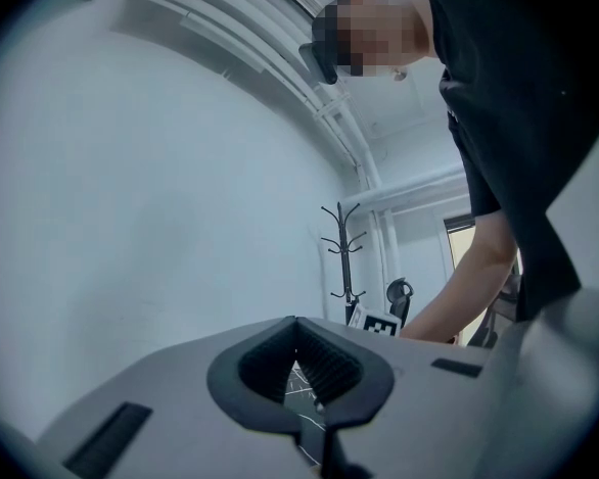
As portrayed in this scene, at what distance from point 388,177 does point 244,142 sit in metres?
1.80

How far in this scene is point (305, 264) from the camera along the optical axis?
3.756 ft

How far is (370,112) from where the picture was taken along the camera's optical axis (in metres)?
1.72

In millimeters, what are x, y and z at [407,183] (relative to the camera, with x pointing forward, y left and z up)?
(1354, -1109, 582)

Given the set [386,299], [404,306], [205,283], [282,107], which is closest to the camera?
[205,283]

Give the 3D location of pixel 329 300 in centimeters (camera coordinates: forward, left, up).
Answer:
(131.3, -27.3, -55.2)

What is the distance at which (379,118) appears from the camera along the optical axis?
1.78m

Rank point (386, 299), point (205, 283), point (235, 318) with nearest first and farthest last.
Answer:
point (205, 283) → point (235, 318) → point (386, 299)

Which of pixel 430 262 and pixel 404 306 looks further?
pixel 430 262

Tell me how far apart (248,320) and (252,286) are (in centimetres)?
17.6

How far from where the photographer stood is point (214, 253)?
25.40 inches

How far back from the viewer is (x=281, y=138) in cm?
122.8

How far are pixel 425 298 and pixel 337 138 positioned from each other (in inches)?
84.41

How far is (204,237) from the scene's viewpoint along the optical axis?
24.59 inches

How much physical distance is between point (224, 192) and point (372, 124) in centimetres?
240.7

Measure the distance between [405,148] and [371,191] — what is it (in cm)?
95.0

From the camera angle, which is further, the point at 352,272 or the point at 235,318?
the point at 352,272

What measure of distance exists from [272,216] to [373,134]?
2151 mm

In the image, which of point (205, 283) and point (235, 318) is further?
point (235, 318)

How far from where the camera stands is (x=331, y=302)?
1.33 m

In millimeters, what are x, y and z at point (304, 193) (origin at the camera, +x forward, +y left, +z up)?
(1319, -41, 405)

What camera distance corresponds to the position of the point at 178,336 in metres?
0.44

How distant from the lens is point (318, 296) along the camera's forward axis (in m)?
1.20
